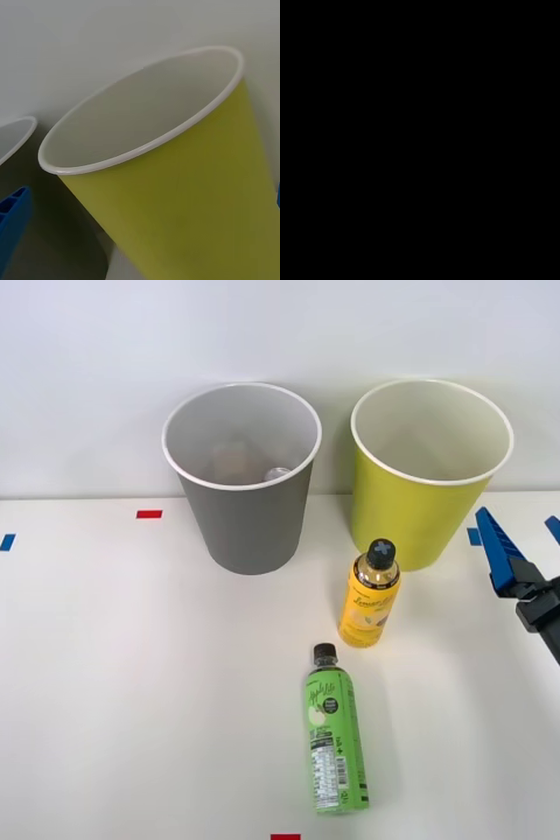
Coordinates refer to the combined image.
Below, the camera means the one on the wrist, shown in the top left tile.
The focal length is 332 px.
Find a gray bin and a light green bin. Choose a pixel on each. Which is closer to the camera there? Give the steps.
Gray bin: at (64, 265), depth ~ 38.0 cm
Light green bin: at (200, 231), depth ~ 26.0 cm
Compare the depths: 26.0 < 38.0
Closer to the camera: light green bin
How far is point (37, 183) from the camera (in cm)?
36.0
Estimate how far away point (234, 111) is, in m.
0.248
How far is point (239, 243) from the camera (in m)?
0.278
